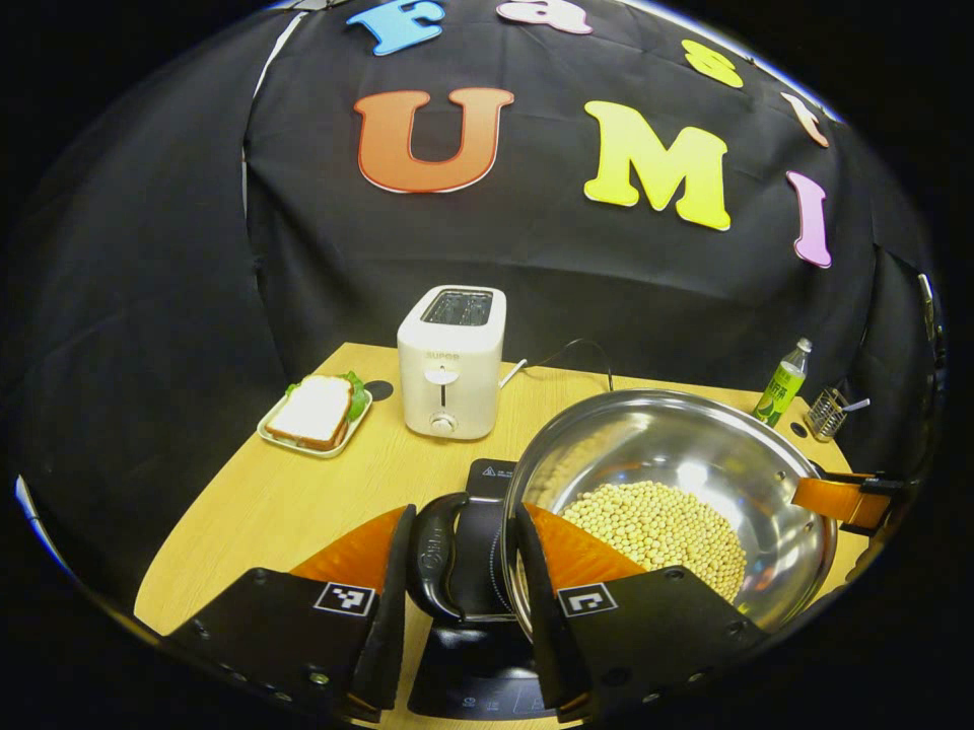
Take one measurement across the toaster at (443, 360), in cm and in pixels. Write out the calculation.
Actual size: about 11.2 cm
Edge pixels: (398, 356), (500, 366)
Apparent size = sqrt((500 - 398)^2 + (366 - 356)^2) = 102 px
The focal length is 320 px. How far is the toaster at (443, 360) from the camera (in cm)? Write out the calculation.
Distance = focal length * actual size / apparent size = 320 * 11.2 / 102 = 35.1 cm
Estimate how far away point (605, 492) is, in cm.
21.6
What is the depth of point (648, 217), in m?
0.513
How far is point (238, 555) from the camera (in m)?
0.212
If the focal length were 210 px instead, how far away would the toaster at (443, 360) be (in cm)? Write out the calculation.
Distance = focal length * actual size / apparent size = 210 * 11.2 / 102 = 23.1 cm
